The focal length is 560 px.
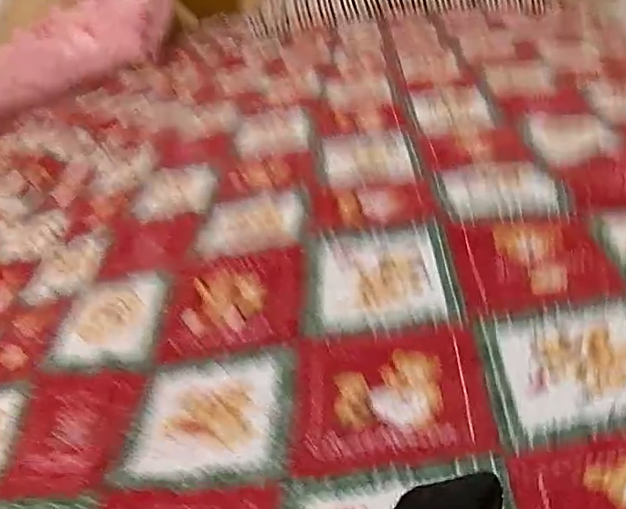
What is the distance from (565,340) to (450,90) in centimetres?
43.6

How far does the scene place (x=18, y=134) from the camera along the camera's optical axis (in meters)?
1.16

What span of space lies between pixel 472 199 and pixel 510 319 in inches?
5.50

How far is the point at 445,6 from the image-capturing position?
111.7 cm

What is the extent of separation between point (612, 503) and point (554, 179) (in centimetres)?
29.3

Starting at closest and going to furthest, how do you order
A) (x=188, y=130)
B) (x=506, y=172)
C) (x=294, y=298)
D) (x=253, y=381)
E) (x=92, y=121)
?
(x=253, y=381), (x=294, y=298), (x=506, y=172), (x=188, y=130), (x=92, y=121)

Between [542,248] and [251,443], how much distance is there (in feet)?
0.71

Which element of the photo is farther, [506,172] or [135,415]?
[506,172]

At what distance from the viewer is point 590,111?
520 millimetres

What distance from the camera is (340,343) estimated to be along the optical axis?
30.9 cm

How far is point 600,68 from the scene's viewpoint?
2.120 ft

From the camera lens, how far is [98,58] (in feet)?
3.90

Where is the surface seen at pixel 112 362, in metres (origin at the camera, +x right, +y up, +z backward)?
(-0.133, -0.063, -0.349)

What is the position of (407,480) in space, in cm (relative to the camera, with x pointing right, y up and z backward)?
(3.9, -9.5, -22.2)

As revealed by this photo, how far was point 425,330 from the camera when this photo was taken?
0.989ft

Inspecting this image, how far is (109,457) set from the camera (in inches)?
10.96

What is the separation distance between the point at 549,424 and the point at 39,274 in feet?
1.55

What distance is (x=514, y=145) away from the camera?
47.6 cm

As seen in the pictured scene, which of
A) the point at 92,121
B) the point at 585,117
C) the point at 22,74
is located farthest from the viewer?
the point at 22,74

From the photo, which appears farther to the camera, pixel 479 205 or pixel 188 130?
pixel 188 130

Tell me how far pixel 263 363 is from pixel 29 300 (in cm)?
28.4

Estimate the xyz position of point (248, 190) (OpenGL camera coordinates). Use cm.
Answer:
(-5.9, 5.9, -50.8)

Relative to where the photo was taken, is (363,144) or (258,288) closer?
(258,288)
